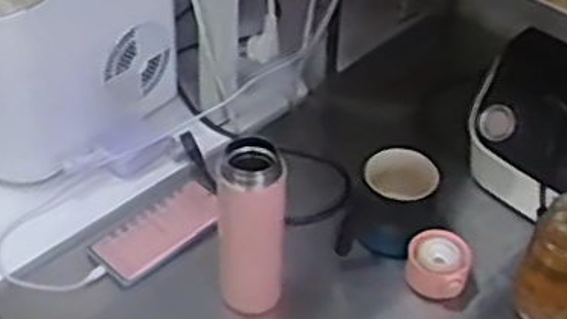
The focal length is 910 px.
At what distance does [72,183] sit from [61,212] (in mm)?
43

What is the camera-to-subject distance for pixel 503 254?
3.406 feet

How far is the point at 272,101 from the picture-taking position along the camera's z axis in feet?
3.954

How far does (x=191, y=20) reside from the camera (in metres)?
1.159

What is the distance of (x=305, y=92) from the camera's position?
1223mm

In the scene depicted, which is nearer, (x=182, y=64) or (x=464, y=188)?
(x=464, y=188)

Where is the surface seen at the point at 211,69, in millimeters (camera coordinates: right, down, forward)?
(-91, -113, 1132)

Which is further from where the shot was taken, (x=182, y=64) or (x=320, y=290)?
(x=182, y=64)

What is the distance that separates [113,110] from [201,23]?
15.2cm

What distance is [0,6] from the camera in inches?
42.52

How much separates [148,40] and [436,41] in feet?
1.482

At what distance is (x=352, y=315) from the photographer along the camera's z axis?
0.965 meters

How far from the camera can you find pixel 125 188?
3.533ft

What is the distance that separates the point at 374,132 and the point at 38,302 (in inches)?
18.15

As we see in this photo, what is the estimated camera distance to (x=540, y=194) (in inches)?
39.06

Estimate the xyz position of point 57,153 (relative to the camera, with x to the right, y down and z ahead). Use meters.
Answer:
(-0.265, -0.007, 1.059)

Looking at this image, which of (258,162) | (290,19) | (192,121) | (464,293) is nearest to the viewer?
(258,162)

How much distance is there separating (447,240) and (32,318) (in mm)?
442

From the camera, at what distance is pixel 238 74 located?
1.151 m

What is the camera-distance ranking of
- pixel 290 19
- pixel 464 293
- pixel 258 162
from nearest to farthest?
pixel 258 162 → pixel 464 293 → pixel 290 19

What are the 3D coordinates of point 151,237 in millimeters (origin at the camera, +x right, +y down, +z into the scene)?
(-151, 89, 1037)

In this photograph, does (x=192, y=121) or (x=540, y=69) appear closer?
(x=540, y=69)

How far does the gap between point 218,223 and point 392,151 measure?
0.692ft
